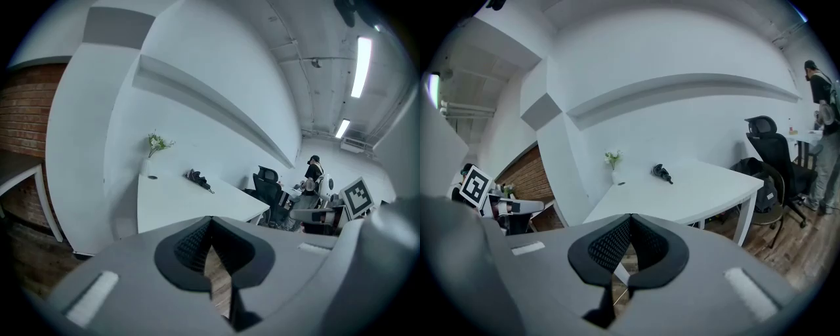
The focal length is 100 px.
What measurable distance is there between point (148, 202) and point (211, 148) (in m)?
0.72

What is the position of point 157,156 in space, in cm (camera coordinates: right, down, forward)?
(-38.6, -8.6, 67.4)

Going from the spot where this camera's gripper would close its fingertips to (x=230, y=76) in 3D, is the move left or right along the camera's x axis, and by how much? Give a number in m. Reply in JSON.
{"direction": "right", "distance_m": 0.170}

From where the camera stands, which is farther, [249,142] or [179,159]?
[249,142]

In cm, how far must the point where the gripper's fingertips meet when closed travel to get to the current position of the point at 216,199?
48.0

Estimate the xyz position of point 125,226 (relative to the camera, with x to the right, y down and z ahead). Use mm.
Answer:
(-701, 494, 603)

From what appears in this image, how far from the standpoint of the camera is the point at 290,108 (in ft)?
5.70

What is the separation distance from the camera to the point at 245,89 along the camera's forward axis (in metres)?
0.79

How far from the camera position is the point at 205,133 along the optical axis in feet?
2.82

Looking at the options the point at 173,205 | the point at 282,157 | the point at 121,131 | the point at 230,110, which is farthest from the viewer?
the point at 282,157

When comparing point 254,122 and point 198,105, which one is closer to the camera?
point 198,105

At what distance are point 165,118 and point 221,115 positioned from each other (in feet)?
1.75

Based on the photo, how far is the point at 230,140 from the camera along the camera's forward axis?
3.488 ft

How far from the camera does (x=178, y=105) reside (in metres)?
0.66

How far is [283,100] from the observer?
1405 millimetres

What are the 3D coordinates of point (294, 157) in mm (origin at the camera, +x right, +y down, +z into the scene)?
(2885, -335, 2774)

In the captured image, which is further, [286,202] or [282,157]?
[282,157]

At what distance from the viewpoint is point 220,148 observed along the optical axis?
100.2cm

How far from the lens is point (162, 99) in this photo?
0.58m

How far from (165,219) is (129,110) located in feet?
2.25

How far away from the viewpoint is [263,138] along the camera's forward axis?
1.42 meters

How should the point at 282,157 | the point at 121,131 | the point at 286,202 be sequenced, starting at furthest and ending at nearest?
the point at 282,157, the point at 286,202, the point at 121,131

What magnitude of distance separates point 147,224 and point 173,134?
0.63 m

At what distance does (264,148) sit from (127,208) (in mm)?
1980

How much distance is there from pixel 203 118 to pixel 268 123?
0.96 meters

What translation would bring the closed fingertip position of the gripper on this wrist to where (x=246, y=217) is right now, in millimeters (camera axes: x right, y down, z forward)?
(179, 201, 338)

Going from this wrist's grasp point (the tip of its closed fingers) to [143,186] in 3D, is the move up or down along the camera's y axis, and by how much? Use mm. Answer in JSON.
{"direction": "down", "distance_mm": 47}
